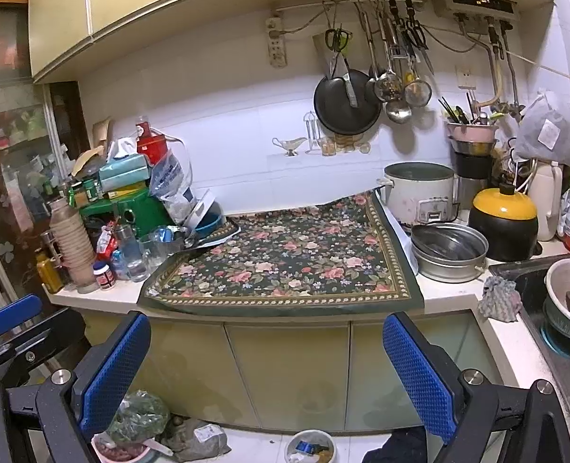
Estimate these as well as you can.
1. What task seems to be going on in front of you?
You may be about to handle the floral cloth spread on the kitchen counter, though no action is clearly under way yet.
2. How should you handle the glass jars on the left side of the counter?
Gently, without knocking them over
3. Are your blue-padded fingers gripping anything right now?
No, your fingers are open and empty.
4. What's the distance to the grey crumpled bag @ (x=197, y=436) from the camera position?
35.9 in
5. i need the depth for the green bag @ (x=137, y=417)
32.5 in
